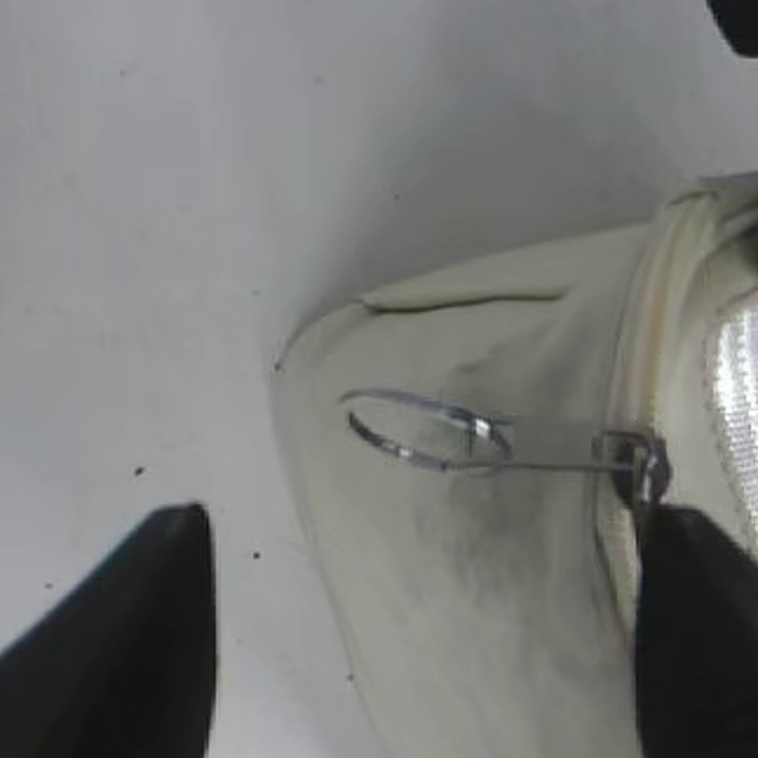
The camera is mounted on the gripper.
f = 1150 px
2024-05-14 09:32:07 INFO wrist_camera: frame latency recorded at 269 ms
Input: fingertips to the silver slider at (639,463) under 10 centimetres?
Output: Yes
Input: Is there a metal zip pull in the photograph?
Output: Yes, a metal zip pull is visible.
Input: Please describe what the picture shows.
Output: The picture shows a close view of a pale, soft zipped item with a shiny loop-shaped zip pull, lying on a light surface with dark gripper fingers at the edges of the frame.
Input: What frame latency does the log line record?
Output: 269 ms
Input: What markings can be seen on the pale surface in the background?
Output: The surface is marked with a scattering of small dark specks.
